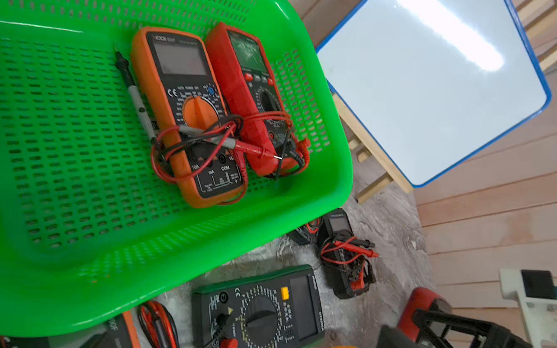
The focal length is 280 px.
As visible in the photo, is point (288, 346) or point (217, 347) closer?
point (217, 347)

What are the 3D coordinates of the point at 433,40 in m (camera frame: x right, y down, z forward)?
(0.194, -0.159, 0.387)

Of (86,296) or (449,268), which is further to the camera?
(449,268)

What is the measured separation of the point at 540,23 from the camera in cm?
39.2

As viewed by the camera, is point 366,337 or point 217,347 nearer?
point 217,347

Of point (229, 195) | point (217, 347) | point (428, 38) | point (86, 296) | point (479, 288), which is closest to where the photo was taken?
point (86, 296)

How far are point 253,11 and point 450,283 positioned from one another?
69.3 centimetres

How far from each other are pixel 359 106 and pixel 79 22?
13.81 inches

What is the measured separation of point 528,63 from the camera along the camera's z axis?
1.337ft

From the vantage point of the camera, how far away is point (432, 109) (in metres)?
0.433

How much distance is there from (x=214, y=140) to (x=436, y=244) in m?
0.664

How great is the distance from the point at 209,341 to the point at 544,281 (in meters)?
0.372

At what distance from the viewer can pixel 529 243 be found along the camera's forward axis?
0.617 metres

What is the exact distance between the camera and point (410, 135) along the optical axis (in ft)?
1.482

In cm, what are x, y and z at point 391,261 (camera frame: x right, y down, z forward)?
(21.1, 15.7, 55.7)

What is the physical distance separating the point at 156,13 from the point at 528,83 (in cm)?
47.8

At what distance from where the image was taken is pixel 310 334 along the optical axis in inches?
12.71

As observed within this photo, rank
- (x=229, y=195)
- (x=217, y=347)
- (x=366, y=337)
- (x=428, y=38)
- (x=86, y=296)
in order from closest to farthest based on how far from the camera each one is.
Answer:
1. (x=86, y=296)
2. (x=217, y=347)
3. (x=229, y=195)
4. (x=428, y=38)
5. (x=366, y=337)

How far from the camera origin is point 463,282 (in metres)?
0.674

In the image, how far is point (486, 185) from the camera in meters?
0.677

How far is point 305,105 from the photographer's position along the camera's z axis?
0.366m

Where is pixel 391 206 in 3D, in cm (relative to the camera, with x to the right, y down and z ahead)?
(23.3, 6.7, 62.4)

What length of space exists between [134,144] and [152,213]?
0.066 metres
